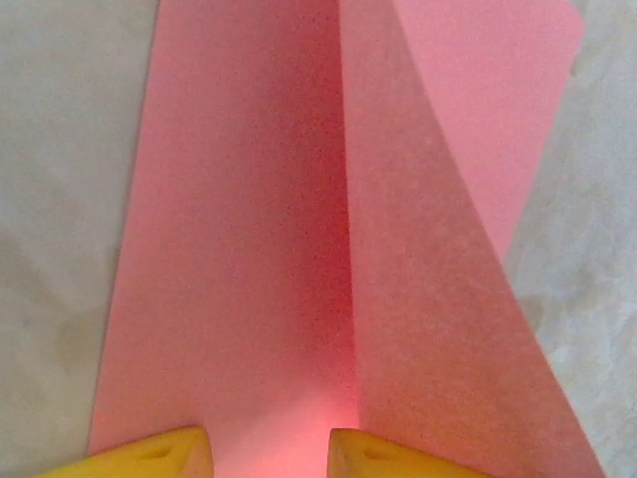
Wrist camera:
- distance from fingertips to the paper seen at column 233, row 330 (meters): 0.026
